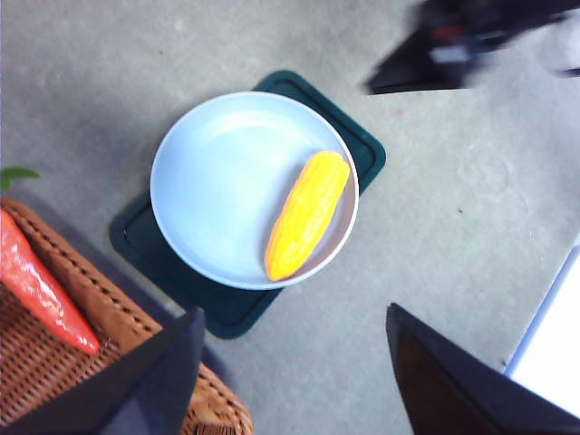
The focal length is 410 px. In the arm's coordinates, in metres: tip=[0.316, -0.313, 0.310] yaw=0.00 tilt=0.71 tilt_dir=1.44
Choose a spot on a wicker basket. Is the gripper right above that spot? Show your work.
Wicker basket: pixel (53, 381)
Where the gripper would land: (264, 351)
Error right in the picture ≈ -0.178 m
Error up in the picture ≈ -0.025 m
Picture right, in the arm's axes = (cos(yaw), sin(yaw)) = (cos(0.00), sin(0.00)) = (1.000, 0.000)
Picture up, in the arm's axes = (-sin(yaw), cos(yaw)) = (0.000, 1.000)
Move = error right × picture right + error up × picture up = -0.178 × (1.000, 0.000) + (-0.025) × (0.000, 1.000) = (-0.178, -0.025) m
Target = tip + move = (0.316, -0.313) + (-0.178, -0.025) = (0.138, -0.338) m
Distance to move = √((-0.178)² + (-0.025)²) = 0.180 m
Lined up (within 0.02 m)? 0.180 ≥ 0.02, so no
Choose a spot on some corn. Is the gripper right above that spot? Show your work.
Corn: pixel (308, 212)
Where the gripper would land: (264, 351)
Error right in the picture ≈ 0.037 m
Error up in the picture ≈ 0.125 m
Picture right, in the arm's axes = (cos(yaw), sin(yaw)) = (cos(0.00), sin(0.00)) = (1.000, 0.000)
Picture up, in the arm's axes = (-sin(yaw), cos(yaw)) = (0.000, 1.000)
Move = error right × picture right + error up × picture up = 0.037 × (1.000, 0.000) + 0.125 × (0.000, 1.000) = (0.037, 0.125) m
Target = tip + move = (0.316, -0.313) + (0.037, 0.125) = (0.353, -0.188) m
Distance to move = √(0.037² + 0.125²) = 0.130 m
Lined up (within 0.02 m)? 0.130 ≥ 0.02, so no
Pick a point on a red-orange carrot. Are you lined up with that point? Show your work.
Red-orange carrot: pixel (41, 290)
Where the gripper would land: (264, 351)
Error right in the picture ≈ -0.180 m
Error up in the picture ≈ 0.044 m
Picture right, in the arm's axes = (cos(yaw), sin(yaw)) = (cos(0.00), sin(0.00)) = (1.000, 0.000)
Picture up, in the arm's axes = (-sin(yaw), cos(yaw)) = (0.000, 1.000)
Move = error right × picture right + error up × picture up = -0.180 × (1.000, 0.000) + 0.044 × (0.000, 1.000) = (-0.180, 0.044) m
Target = tip + move = (0.316, -0.313) + (-0.180, 0.044) = (0.136, -0.269) m
Distance to move = √((-0.180)² + 0.044²) = 0.185 m
Lined up (within 0.02 m)? 0.185 ≥ 0.02, so no
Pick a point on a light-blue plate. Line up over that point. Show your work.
Light-blue plate: pixel (217, 181)
Where the gripper would land: (264, 351)
Error right in the picture ≈ -0.053 m
Error up in the picture ≈ 0.167 m
Picture right, in the arm's axes = (cos(yaw), sin(yaw)) = (cos(0.00), sin(0.00)) = (1.000, 0.000)
Picture up, in the arm's axes = (-sin(yaw), cos(yaw)) = (0.000, 1.000)
Move = error right × picture right + error up × picture up = -0.053 × (1.000, 0.000) + 0.167 × (0.000, 1.000) = (-0.053, 0.167) m
Target = tip + move = (0.316, -0.313) + (-0.053, 0.167) = (0.263, -0.146) m
Distance to move = √((-0.053)² + 0.167²) = 0.175 m
Already lined up (within 0.02 m)? 0.175 ≥ 0.02, so no
